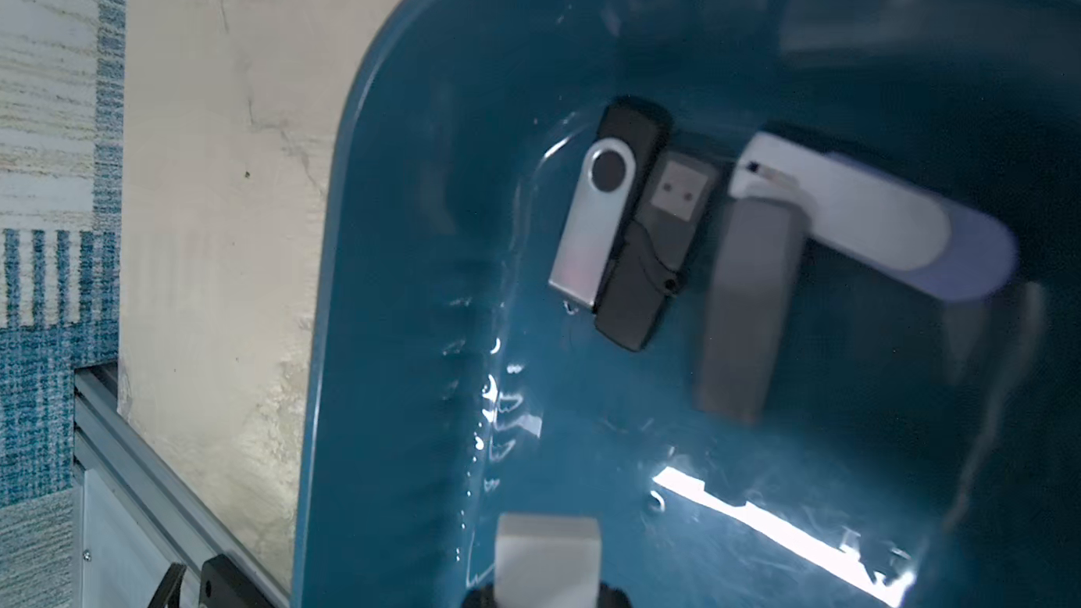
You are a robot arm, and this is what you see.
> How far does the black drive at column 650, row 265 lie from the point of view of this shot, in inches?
It's roughly 5.9 in from the lens.
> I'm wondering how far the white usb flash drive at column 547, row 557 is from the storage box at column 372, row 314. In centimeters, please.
roughly 9.3 cm
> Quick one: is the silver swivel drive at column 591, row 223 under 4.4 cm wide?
yep
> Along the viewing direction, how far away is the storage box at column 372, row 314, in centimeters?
Estimated at 15.2 cm.
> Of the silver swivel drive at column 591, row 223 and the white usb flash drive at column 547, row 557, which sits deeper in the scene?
The silver swivel drive sits farther back.
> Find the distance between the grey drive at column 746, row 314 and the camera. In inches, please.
Roughly 5.3 in from the viewpoint.
